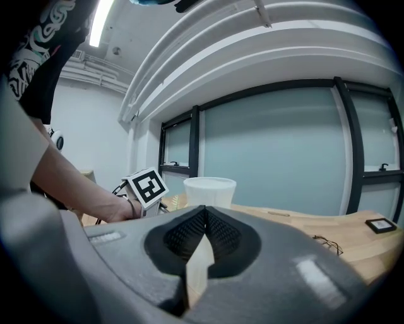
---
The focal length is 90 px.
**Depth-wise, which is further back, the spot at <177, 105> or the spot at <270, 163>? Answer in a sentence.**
The spot at <177, 105> sits farther back.

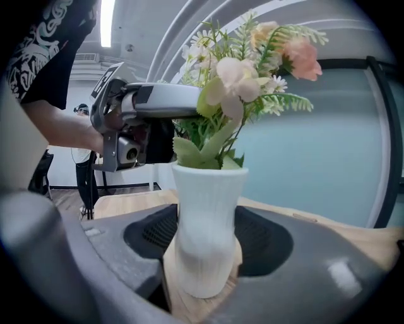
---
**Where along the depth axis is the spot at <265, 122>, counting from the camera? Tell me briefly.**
74.6 cm or so.

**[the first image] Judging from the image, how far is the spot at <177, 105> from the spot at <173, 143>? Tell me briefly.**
Somewhere around 64.4 cm.

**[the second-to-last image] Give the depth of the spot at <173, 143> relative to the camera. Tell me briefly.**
Depth: 163.5 cm.

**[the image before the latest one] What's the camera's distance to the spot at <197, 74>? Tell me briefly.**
Maybe 89.6 cm.

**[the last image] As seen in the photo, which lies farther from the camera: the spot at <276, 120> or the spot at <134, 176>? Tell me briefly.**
The spot at <134, 176>.

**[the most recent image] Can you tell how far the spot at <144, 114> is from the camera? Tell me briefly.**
Estimated at 7.8 cm.

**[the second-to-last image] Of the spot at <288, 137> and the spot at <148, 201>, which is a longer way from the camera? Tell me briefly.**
the spot at <288, 137>

